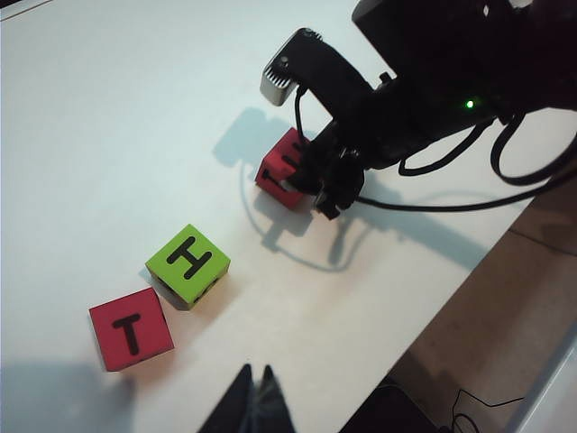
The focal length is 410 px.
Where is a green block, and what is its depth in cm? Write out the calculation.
Pixel: (189, 263)
Edges: (166, 287), (210, 243)
Apparent size = √((210 - 166)² + (287 - 243)²) = 62 px
Real size ≈ 5.2 cm
Distance = focal length × real size / apparent size = 410 × 5.2 / 62 = 34.4 cm
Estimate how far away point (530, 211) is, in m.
1.447
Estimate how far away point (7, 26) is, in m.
0.448
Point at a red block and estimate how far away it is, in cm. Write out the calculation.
Pixel: (129, 324)
Edges: (120, 298), (141, 360)
Apparent size = √((141 - 120)² + (360 - 298)²) = 65 px
Real size ≈ 5.2 cm
Distance = focal length × real size / apparent size = 410 × 5.2 / 65 = 32.8 cm
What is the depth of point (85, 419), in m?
0.343
